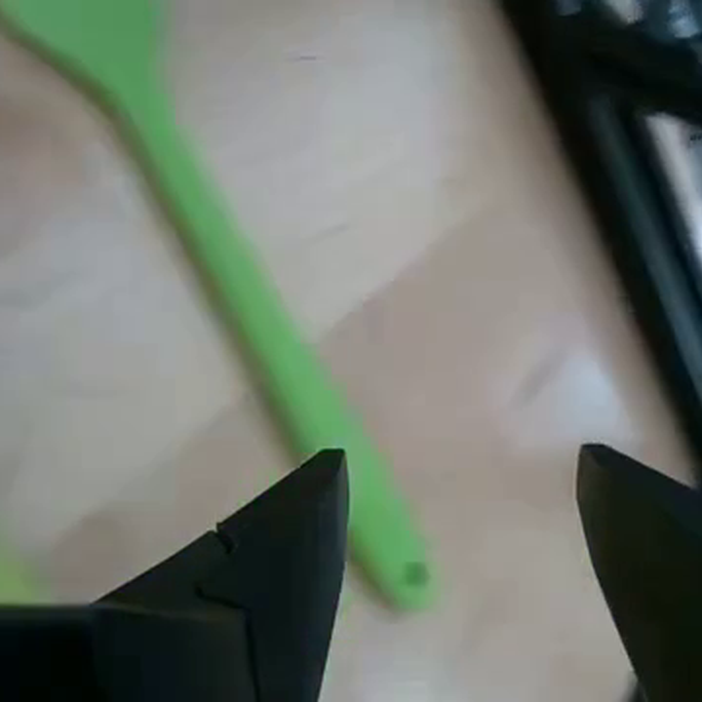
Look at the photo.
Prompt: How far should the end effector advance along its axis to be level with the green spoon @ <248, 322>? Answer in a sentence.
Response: Projected onto the approach axis, the distance from the fingertips to the green spoon @ <248, 322> comes to 4.0 cm.

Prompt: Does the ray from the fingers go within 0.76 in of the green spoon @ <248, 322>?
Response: no

